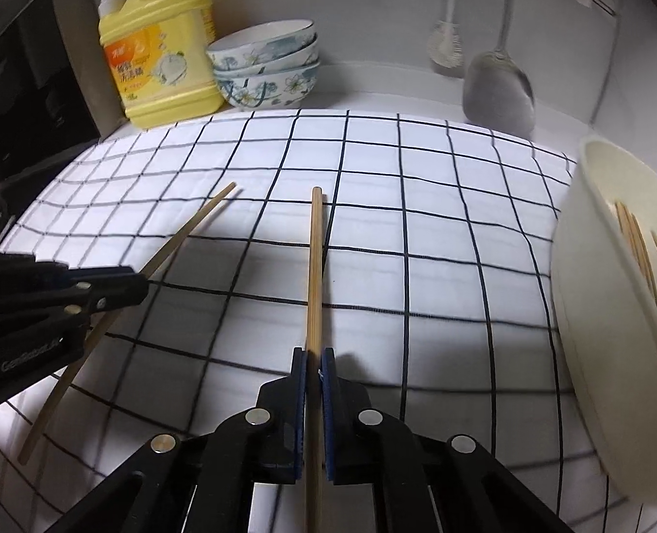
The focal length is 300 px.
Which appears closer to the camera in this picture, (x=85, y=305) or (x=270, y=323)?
(x=85, y=305)

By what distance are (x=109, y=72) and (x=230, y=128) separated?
293 mm

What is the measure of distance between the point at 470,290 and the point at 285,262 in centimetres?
10.7

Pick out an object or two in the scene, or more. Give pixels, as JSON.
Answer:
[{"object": "cream bowl", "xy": [601, 348]}]

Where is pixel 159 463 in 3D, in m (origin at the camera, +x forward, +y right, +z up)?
(0.050, -0.039, -0.045)

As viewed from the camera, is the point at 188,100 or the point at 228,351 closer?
the point at 228,351

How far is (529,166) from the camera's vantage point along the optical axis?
225mm

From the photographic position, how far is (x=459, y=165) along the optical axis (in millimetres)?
224

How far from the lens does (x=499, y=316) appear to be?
14.5 cm

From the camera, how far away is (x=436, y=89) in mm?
325

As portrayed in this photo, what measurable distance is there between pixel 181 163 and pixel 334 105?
185 millimetres

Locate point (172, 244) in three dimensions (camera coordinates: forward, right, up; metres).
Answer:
(0.164, -0.094, 0.015)

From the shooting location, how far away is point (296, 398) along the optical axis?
0.084 metres

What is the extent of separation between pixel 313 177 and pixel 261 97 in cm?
12.3

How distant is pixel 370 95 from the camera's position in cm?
33.8

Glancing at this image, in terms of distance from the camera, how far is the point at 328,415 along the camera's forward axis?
0.260 ft

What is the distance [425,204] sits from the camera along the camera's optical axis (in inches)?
7.83

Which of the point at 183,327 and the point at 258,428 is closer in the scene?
the point at 258,428
